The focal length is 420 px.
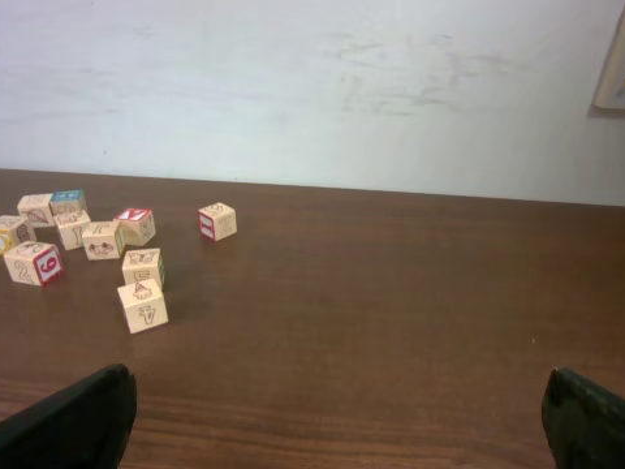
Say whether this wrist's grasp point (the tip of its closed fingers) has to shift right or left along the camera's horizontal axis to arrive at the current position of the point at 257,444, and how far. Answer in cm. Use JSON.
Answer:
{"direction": "left", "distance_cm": 4.0}

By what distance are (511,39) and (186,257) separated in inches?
18.36

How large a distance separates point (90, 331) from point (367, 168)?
40.7 cm

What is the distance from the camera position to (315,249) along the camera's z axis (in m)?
0.478

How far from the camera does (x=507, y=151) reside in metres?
0.578

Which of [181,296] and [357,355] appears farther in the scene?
[181,296]

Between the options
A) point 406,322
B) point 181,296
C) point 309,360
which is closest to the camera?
point 309,360

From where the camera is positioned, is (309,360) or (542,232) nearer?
(309,360)

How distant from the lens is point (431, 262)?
0.457 m

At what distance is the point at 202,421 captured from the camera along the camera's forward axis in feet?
0.929

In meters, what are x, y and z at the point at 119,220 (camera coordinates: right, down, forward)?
(-0.205, -0.015, 0.461)

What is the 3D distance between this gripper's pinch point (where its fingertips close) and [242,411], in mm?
220

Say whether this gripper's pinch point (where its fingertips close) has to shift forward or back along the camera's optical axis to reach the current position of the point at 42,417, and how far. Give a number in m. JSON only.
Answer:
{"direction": "back", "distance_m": 0.025}

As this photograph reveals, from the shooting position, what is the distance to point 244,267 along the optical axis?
444 mm

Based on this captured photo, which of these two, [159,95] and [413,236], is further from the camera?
[159,95]

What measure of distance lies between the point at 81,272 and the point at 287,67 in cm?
34.6

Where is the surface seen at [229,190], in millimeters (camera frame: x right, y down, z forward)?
(-117, -62, 611)

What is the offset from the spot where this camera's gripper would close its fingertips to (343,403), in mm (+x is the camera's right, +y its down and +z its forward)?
(16, 84, 202)

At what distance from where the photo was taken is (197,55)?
1.829 feet

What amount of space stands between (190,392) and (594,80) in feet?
1.920

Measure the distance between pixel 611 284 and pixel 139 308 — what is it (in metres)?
0.461

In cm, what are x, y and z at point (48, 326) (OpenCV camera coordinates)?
(-21.8, 7.6, 36.2)

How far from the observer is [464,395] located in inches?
11.90

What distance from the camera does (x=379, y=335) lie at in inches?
14.04

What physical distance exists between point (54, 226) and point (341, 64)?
0.400 metres

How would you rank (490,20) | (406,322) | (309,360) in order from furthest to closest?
(490,20)
(406,322)
(309,360)

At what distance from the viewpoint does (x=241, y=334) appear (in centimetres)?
35.7
